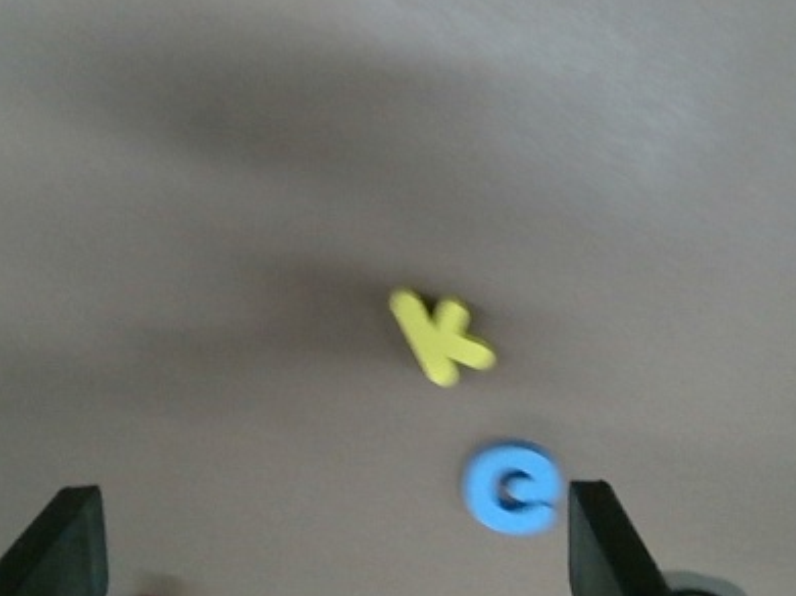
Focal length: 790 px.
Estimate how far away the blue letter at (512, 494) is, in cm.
27.7
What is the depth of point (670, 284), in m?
0.257
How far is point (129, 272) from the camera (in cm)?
26.4
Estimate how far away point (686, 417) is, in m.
0.264
